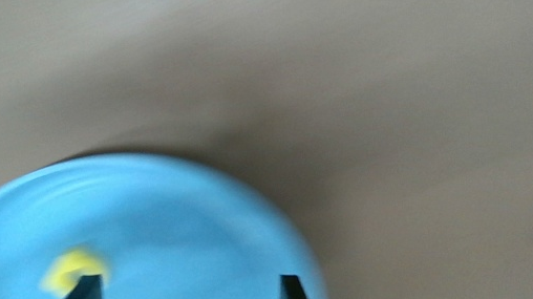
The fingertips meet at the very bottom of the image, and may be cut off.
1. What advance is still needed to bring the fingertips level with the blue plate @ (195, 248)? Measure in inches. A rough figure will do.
About 2 in.
